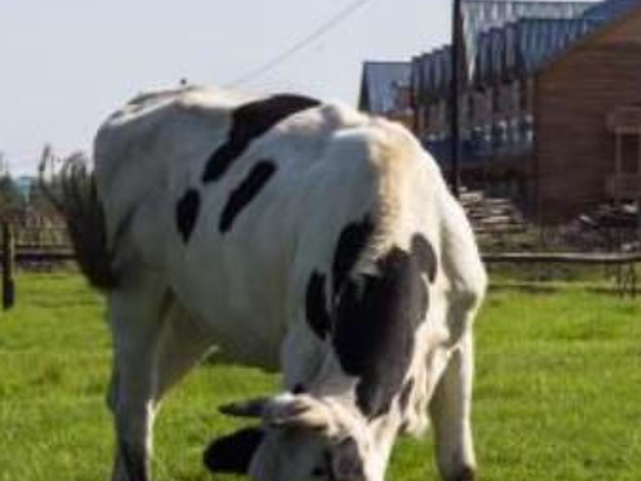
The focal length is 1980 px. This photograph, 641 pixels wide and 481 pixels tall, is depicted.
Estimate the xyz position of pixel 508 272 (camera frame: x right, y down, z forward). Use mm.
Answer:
(4065, 697, 42738)

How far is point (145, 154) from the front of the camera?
9.97 m

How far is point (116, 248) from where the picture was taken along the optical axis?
9.87 m

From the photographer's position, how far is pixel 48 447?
12095 mm

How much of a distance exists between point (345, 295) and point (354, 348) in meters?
0.28

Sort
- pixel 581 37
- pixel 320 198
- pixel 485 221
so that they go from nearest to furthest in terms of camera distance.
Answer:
1. pixel 320 198
2. pixel 485 221
3. pixel 581 37

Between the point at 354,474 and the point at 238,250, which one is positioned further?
the point at 238,250

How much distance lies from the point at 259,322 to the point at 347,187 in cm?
90

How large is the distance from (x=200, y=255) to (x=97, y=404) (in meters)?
5.77

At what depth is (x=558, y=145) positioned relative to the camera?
7123 cm

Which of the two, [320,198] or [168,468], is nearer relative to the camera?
[320,198]

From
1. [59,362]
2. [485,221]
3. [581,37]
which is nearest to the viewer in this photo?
[59,362]

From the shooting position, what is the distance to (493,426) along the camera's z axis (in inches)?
513

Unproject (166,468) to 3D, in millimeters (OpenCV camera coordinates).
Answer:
(-852, 1263, 10984)

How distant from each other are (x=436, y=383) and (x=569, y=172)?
209 feet

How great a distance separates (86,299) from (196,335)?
69.0ft

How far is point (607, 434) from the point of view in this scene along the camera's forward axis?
12603 millimetres

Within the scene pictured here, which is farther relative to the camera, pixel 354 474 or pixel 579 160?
pixel 579 160

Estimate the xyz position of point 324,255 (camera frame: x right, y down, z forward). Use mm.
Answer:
(15, 61, 7976)

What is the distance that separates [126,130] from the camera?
1014cm

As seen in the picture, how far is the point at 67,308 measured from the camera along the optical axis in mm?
27837

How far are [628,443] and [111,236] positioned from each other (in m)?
3.87

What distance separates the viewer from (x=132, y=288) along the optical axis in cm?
985
